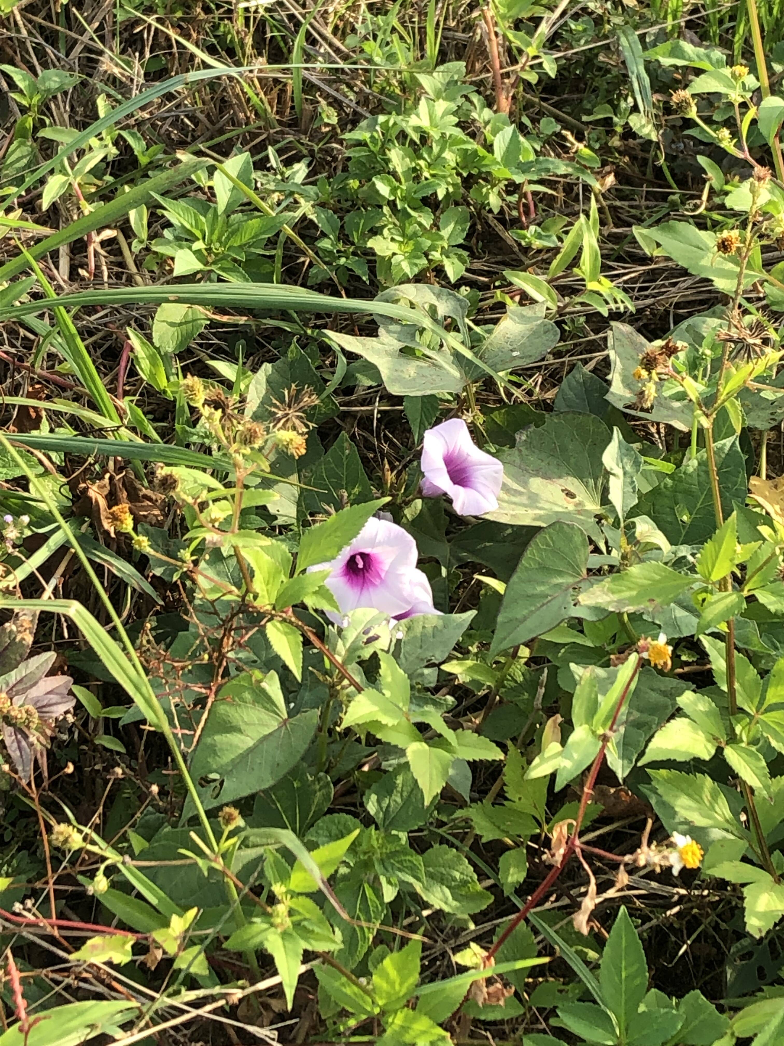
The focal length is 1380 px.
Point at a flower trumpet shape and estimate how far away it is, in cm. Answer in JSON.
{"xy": [379, 573], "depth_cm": 81.2}
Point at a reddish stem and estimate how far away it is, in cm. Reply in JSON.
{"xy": [575, 833], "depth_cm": 66.7}
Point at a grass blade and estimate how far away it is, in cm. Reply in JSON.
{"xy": [121, 451], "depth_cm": 75.9}
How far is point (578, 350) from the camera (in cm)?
102.6
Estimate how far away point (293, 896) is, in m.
0.656
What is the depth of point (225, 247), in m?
0.954
